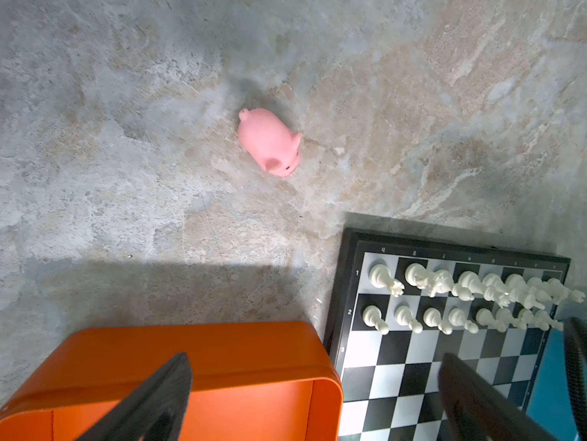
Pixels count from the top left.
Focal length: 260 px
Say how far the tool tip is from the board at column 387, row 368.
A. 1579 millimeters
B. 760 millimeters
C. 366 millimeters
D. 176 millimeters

D.

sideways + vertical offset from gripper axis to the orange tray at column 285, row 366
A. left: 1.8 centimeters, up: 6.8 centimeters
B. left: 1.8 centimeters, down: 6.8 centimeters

B.

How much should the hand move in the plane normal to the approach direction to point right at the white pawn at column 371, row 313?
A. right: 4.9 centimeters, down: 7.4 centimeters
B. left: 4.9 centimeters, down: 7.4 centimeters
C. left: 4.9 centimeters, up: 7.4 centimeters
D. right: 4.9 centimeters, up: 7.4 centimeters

A.

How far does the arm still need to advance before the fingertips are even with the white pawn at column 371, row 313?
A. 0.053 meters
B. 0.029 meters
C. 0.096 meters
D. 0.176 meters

C.

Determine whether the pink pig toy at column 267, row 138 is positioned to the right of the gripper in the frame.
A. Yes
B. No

B.

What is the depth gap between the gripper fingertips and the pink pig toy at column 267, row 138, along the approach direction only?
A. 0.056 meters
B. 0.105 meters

B.

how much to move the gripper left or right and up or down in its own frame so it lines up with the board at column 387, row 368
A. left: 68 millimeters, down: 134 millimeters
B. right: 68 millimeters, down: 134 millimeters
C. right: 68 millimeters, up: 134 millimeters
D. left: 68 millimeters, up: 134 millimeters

B.

